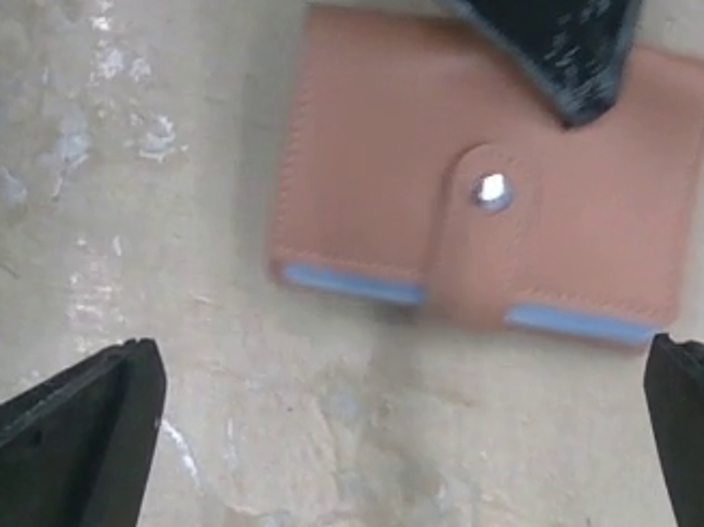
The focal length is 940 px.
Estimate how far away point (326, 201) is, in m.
0.23
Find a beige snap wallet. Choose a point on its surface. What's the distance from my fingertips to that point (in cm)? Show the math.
Where the fingertips would meet: pixel (402, 383), depth: about 14.6 cm
Beige snap wallet: pixel (466, 211), depth: about 22.6 cm
Ahead = object depth - fingertip depth = 22.6 - 14.6 = 8.0 cm
Right of the fingertips: about 1.4 cm
Down from the fingertips: about -2.2 cm
Straight-line distance = sqrt(ahead^2 + right^2 + down^2) = sqrt(8.0^2 + 1.4^2 + (-2.2)^2) = 8.4 cm
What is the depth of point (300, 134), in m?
0.23
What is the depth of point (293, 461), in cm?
24.6
